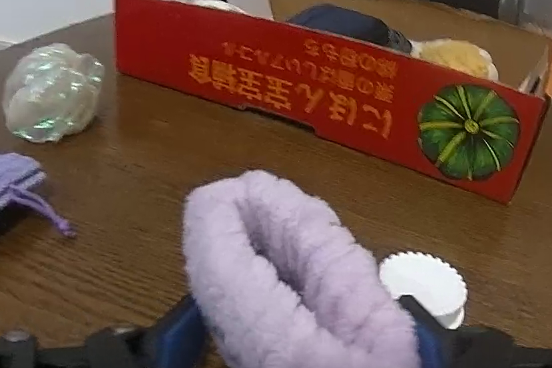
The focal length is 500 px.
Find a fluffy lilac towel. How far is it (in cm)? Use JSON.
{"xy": [318, 347], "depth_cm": 10.6}
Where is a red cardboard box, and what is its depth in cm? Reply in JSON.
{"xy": [440, 122], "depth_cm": 27.4}
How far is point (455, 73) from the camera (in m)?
0.256
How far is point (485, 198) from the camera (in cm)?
28.1
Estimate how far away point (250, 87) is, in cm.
32.9
